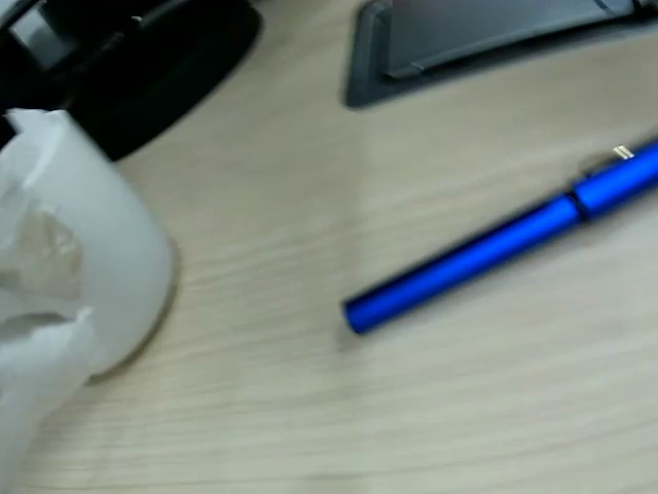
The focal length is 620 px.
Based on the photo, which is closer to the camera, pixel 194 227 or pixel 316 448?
pixel 316 448

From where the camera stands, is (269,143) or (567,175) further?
(269,143)

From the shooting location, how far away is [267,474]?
172 millimetres

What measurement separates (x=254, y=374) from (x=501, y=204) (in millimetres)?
96

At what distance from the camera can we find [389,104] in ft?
0.747

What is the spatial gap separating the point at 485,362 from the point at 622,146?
7.7 centimetres

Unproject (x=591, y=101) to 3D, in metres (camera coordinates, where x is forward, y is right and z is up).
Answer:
(0.176, 0.075, 0.051)

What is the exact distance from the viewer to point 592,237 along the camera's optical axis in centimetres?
15.6

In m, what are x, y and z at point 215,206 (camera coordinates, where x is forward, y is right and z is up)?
(0.263, -0.062, 0.024)

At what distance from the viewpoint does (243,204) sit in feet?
0.824

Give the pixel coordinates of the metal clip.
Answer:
(621, 153)

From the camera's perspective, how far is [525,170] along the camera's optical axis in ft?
0.590

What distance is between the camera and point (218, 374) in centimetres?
20.8

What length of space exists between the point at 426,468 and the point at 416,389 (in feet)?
0.076

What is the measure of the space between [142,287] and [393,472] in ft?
0.415

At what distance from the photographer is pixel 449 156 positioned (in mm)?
199

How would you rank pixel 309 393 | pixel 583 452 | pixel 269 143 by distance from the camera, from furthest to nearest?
pixel 269 143 → pixel 309 393 → pixel 583 452

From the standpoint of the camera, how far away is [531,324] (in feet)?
0.497
